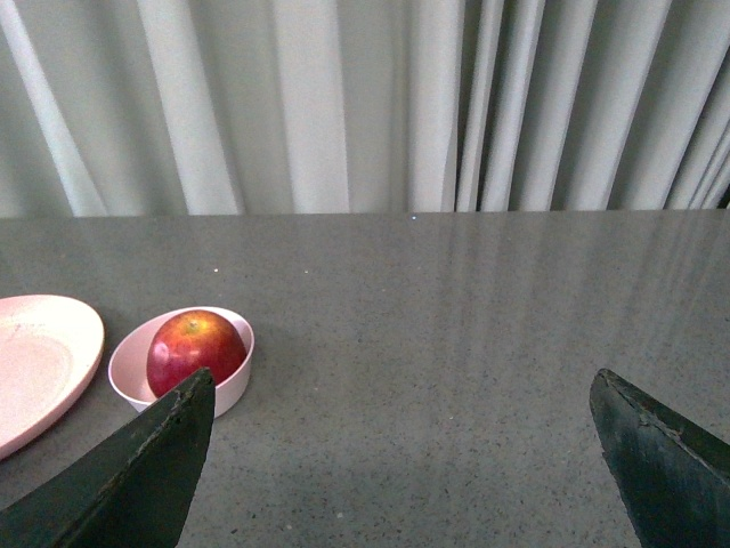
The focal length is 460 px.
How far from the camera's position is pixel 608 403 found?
93 millimetres

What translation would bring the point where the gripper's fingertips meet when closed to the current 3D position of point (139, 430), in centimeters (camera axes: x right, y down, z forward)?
(-4.6, 0.3, -2.3)

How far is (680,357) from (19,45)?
2.780ft

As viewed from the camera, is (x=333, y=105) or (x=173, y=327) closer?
(x=173, y=327)

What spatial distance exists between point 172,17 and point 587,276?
2.013 ft

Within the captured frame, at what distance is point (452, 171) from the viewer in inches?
26.72

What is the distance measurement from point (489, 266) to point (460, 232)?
0.353 feet

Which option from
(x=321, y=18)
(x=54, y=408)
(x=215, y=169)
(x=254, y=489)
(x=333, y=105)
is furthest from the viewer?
(x=215, y=169)

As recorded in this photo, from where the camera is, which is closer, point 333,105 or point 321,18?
point 321,18

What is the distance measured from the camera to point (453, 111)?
0.622 metres

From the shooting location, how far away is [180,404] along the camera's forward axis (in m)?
0.084

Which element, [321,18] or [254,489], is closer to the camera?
[254,489]

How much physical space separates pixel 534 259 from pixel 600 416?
55.0cm

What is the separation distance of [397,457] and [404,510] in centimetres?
4.3

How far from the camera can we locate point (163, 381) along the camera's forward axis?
0.360 m

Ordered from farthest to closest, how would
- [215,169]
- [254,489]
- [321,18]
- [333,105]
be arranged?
[215,169] > [333,105] > [321,18] > [254,489]

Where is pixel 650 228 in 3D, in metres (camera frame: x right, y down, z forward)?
(0.442, -0.079, 0.698)

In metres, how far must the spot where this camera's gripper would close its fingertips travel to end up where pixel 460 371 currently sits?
0.348

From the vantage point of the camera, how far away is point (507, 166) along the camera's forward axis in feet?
2.196

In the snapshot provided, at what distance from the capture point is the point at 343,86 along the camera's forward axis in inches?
23.83

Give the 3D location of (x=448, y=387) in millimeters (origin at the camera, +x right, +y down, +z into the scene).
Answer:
(76, 98, 414)

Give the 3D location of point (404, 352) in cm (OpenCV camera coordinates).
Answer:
(3.9, 7.2, 45.4)

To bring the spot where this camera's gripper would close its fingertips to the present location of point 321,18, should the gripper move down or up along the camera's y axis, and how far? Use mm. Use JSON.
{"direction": "up", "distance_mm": 346}

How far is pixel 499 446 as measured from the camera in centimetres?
36.1

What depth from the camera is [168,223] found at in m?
0.710

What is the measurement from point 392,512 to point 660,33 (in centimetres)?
63.4

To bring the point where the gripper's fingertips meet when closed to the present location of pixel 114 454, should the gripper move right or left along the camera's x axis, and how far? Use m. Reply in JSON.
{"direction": "left", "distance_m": 0.048}
